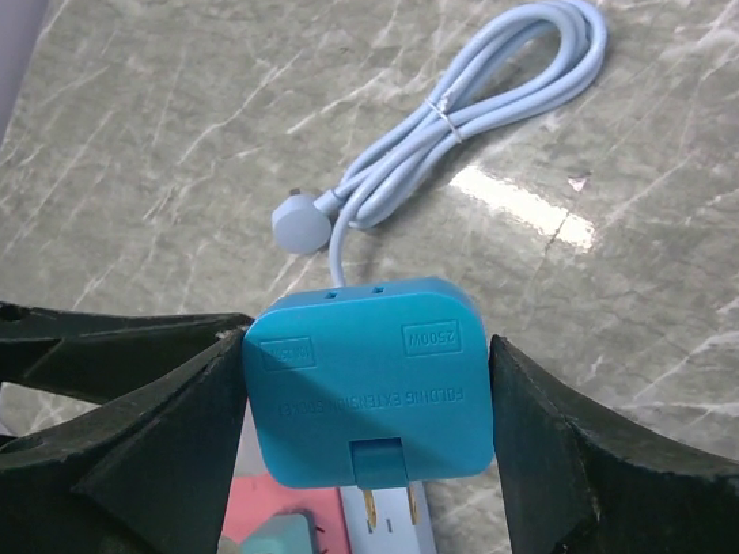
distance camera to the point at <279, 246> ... 37 cm.
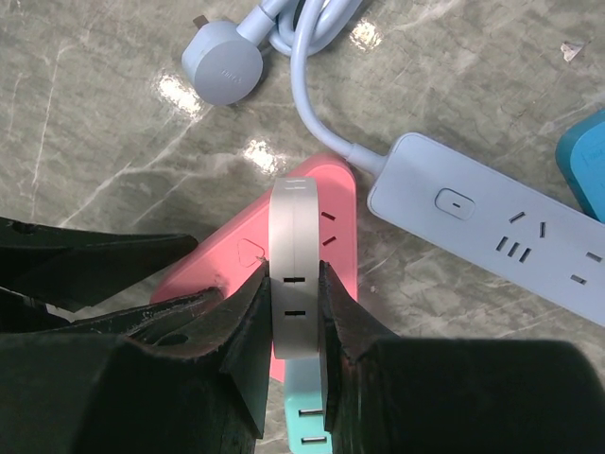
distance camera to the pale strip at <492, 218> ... 18 cm.
